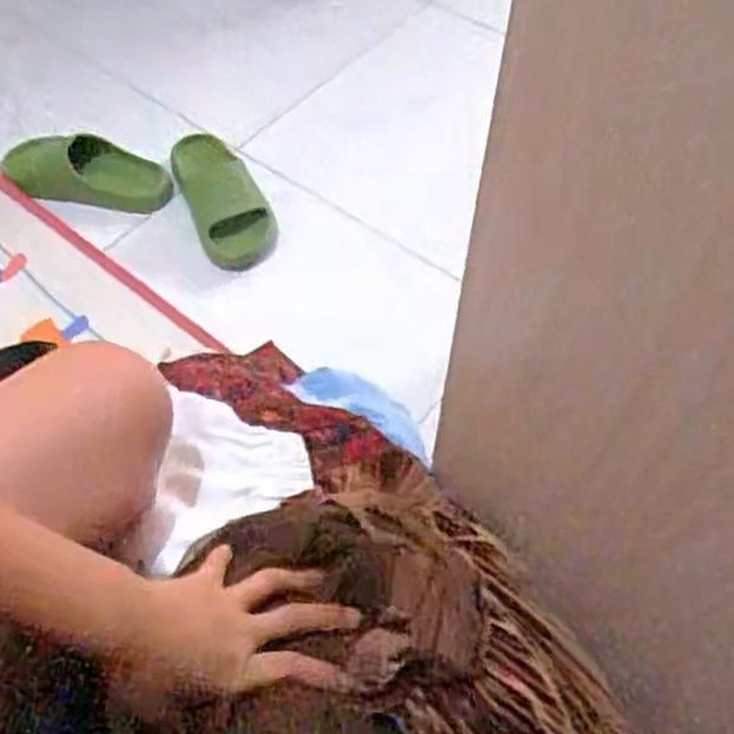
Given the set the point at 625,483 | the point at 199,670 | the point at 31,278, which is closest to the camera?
the point at 199,670

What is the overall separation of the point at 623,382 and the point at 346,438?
0.879 feet

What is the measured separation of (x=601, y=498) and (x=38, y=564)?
363 millimetres

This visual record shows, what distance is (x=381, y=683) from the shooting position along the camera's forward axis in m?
0.567

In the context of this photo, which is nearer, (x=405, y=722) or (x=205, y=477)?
(x=405, y=722)

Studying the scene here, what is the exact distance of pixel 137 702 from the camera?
560mm

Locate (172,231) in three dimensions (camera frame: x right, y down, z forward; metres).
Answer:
(-0.266, -0.186, 1.171)

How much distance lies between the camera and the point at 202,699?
55.9 cm

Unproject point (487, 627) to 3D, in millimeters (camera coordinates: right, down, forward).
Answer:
(77, 170, 612)

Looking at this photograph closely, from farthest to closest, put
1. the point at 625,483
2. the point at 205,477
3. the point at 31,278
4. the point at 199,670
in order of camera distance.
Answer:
the point at 31,278 > the point at 205,477 > the point at 625,483 > the point at 199,670

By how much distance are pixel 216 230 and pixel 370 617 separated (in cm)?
68.5

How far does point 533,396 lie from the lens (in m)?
0.592

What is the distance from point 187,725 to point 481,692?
0.607 ft

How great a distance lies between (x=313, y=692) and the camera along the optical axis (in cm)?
56.6

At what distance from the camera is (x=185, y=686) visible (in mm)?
555

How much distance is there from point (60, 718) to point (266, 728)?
0.132 meters

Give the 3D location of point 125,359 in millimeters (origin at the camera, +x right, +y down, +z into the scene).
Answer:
(-181, -5, 642)

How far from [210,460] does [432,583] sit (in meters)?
0.211

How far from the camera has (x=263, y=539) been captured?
2.036 feet

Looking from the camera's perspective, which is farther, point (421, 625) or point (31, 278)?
point (31, 278)

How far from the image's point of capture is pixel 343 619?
58.0 centimetres

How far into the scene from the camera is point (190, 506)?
27.52 inches
